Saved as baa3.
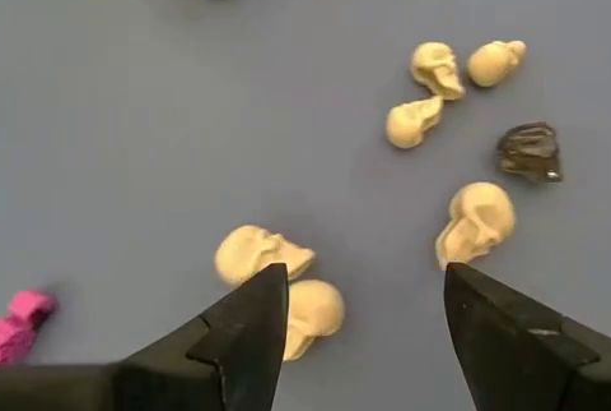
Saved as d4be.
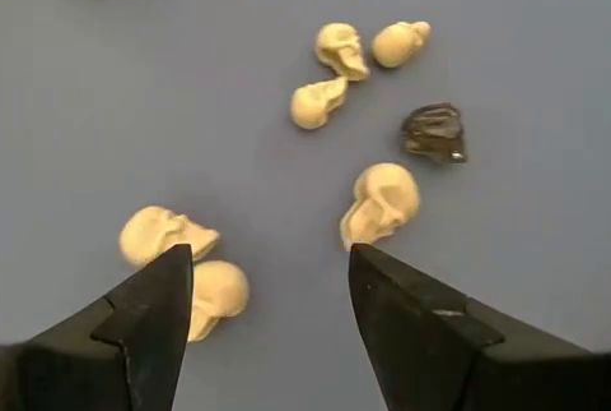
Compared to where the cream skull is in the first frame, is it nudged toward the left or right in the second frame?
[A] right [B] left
B
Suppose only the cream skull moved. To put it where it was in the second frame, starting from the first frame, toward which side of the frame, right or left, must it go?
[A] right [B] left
B
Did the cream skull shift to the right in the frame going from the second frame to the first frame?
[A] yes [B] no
A
